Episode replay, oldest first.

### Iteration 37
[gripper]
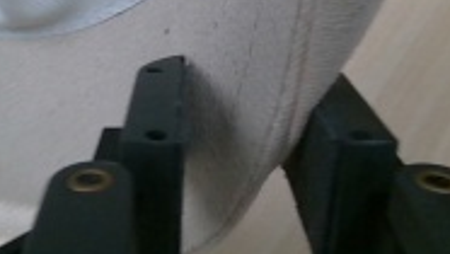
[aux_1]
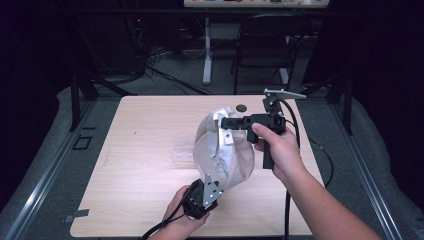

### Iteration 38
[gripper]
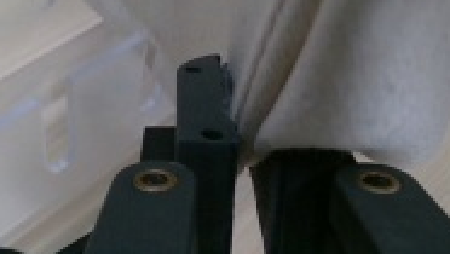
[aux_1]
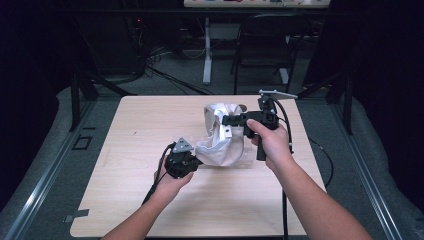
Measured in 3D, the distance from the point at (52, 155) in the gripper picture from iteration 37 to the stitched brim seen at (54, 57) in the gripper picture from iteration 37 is 3.7 cm.
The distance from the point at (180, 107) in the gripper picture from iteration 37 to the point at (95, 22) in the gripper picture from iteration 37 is 10.0 cm.
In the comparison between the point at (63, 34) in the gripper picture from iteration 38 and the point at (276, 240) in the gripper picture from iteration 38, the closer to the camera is the point at (276, 240) in the gripper picture from iteration 38.
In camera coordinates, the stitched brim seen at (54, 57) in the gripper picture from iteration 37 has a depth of 18.7 cm.
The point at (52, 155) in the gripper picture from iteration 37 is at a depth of 17.7 cm.
